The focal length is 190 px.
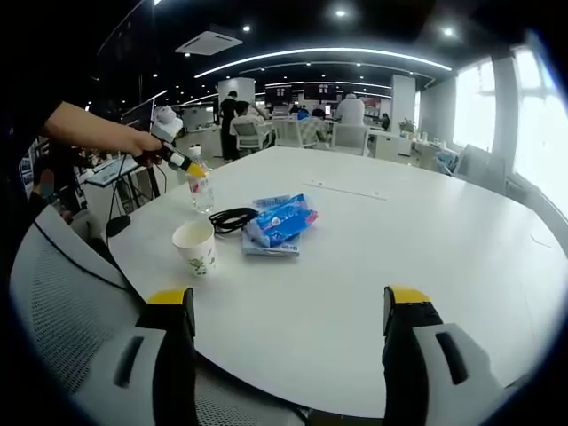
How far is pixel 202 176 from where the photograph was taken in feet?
1.351

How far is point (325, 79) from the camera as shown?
5.021m

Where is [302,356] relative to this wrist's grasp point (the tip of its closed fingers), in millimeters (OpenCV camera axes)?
(6, 121, 45)

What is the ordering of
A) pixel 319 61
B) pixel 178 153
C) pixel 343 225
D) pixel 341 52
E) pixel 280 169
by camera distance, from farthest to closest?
1. pixel 319 61
2. pixel 341 52
3. pixel 280 169
4. pixel 343 225
5. pixel 178 153

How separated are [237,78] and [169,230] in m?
6.501

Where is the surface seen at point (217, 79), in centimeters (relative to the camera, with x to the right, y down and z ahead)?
(-236.9, -443.5, 493.8)

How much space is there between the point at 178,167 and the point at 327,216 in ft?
1.220

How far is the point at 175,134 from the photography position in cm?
35.0

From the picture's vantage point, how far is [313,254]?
34.1 cm

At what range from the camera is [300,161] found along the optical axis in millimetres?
912

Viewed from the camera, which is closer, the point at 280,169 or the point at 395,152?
the point at 280,169

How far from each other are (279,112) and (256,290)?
3.811 m

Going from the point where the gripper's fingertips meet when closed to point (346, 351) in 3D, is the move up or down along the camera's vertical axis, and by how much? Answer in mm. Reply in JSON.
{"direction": "down", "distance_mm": 120}

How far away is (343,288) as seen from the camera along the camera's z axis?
0.265 meters

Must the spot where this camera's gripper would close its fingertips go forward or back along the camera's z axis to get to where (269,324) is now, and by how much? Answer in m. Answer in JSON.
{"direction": "forward", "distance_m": 0.088}

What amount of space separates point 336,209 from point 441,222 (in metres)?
0.331

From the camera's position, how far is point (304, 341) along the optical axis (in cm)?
19.2

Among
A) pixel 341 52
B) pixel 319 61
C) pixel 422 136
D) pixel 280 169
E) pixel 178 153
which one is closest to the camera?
pixel 178 153

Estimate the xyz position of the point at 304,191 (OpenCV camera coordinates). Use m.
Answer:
(0.056, -0.058, 0.593)

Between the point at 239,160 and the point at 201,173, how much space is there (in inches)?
23.59

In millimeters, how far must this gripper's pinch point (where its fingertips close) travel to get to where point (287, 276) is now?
175

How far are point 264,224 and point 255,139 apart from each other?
2.843 meters

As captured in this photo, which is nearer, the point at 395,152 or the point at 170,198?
the point at 170,198

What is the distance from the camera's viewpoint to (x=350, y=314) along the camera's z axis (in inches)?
8.76

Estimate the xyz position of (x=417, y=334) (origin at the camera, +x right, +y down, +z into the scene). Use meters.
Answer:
(0.055, 0.053, 0.051)

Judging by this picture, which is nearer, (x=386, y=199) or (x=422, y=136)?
(x=386, y=199)

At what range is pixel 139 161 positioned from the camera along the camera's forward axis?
0.330 m
